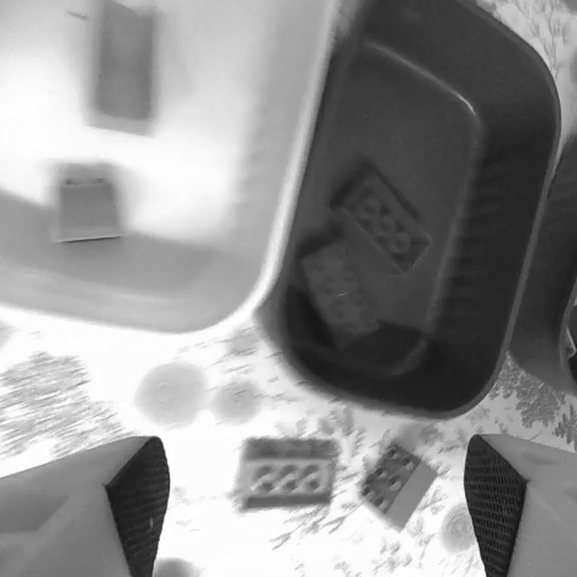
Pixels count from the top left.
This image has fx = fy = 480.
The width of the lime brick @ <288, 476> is 3.3 cm.
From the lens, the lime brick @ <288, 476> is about 30.4 cm away.
